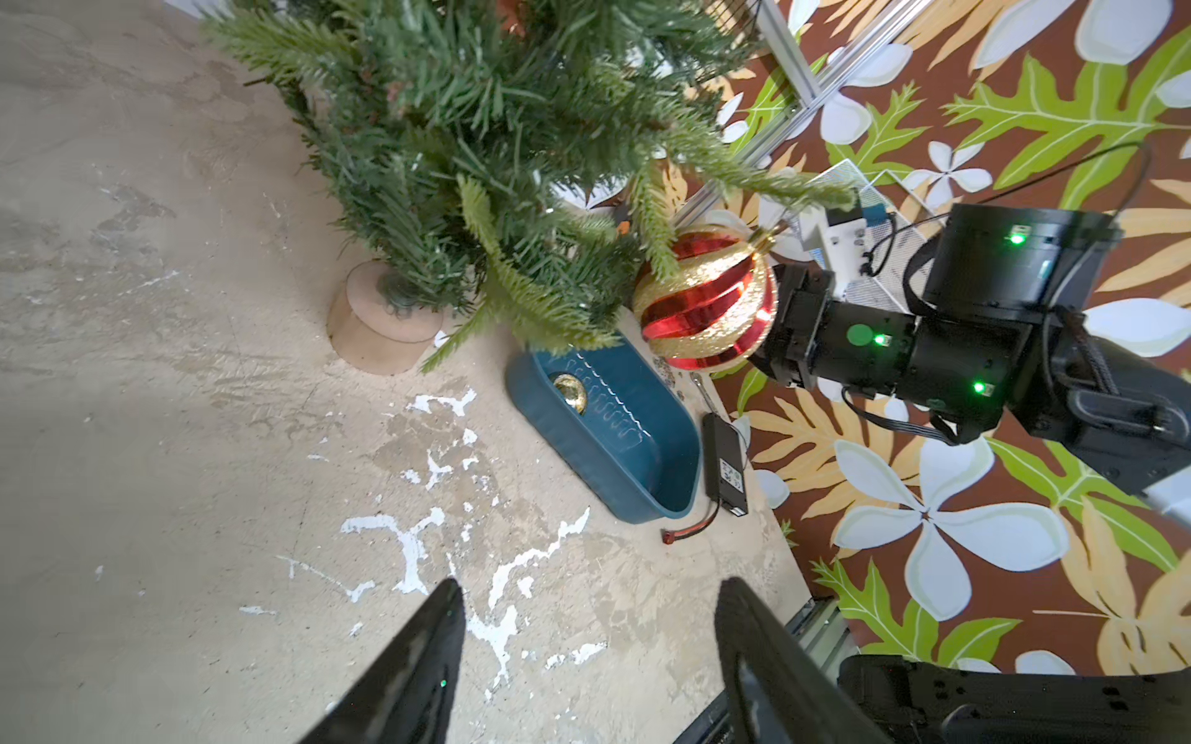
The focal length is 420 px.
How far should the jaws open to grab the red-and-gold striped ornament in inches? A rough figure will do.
3 inches
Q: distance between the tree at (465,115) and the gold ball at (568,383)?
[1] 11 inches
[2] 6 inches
1
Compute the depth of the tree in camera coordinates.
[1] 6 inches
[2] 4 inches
1
